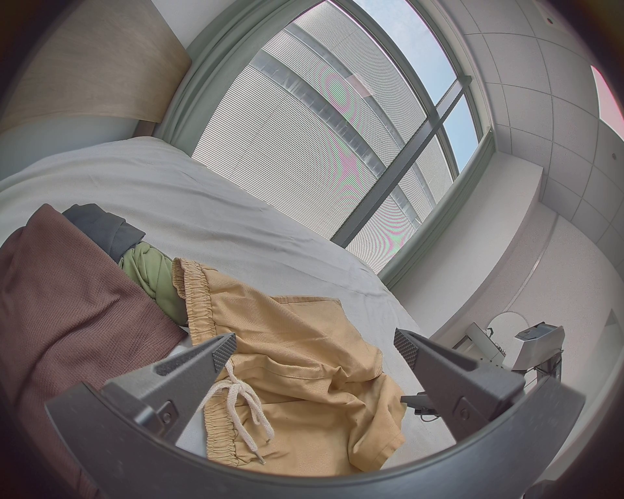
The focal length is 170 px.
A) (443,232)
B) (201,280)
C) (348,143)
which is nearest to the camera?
(201,280)

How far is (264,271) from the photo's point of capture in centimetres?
42.1

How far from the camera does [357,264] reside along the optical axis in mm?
1325

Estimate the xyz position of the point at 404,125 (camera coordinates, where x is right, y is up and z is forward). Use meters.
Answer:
(0.854, 1.147, 1.214)

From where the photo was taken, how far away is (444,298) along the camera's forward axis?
5.138 ft

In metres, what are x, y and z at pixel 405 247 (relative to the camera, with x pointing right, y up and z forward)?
(1.042, 0.028, 1.742)

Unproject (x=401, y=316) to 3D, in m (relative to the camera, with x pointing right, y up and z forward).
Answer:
(0.550, -0.412, 0.920)

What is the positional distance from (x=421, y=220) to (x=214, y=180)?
2.07m

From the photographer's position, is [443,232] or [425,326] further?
[443,232]

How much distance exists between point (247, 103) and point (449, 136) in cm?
196.2

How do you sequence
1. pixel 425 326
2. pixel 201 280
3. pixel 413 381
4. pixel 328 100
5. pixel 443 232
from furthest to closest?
pixel 443 232 → pixel 425 326 → pixel 328 100 → pixel 413 381 → pixel 201 280

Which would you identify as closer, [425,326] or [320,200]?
[320,200]

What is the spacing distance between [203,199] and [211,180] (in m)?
0.28

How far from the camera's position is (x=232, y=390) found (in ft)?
0.40

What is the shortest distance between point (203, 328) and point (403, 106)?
6.260 ft

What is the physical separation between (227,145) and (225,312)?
112.6 centimetres

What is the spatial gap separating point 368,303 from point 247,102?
134.2 centimetres

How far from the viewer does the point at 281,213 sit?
1088 mm

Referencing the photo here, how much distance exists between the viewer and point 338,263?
0.97m

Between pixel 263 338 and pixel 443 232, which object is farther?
pixel 443 232

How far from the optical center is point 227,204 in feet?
1.96

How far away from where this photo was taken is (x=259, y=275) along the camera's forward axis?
394 mm

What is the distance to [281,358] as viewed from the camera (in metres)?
0.18
